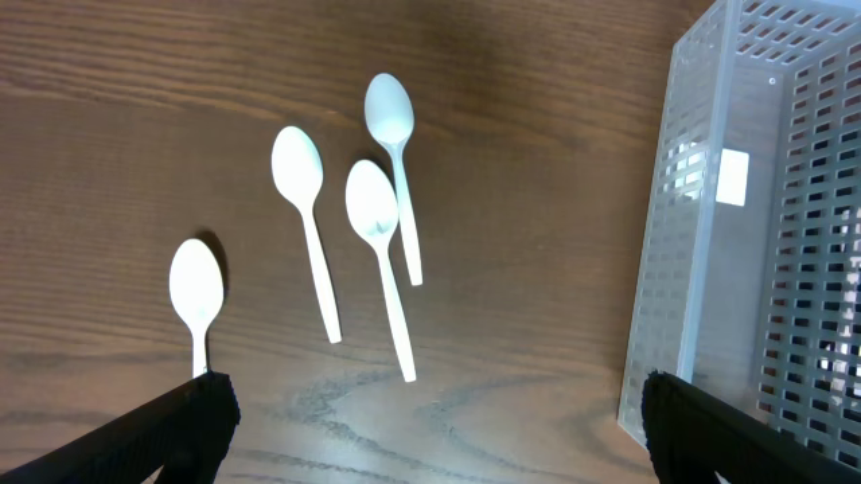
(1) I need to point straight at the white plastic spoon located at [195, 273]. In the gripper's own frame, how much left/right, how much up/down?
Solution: Left: 18 cm; down: 9 cm.
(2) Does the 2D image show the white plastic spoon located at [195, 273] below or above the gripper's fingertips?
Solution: Above.
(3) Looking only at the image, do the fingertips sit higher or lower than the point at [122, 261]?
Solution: Lower.
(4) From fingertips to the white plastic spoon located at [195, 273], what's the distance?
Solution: Approximately 29 cm.
